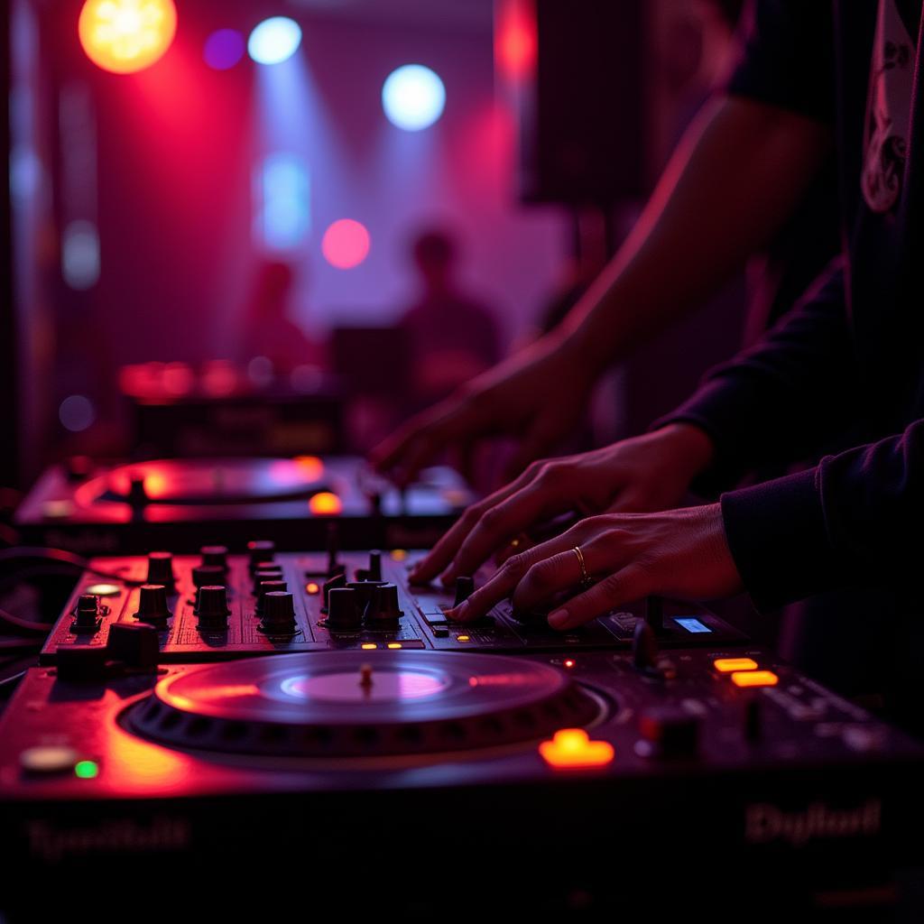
- The dj controller at [233, 503], length end to end, in cm?
= 46
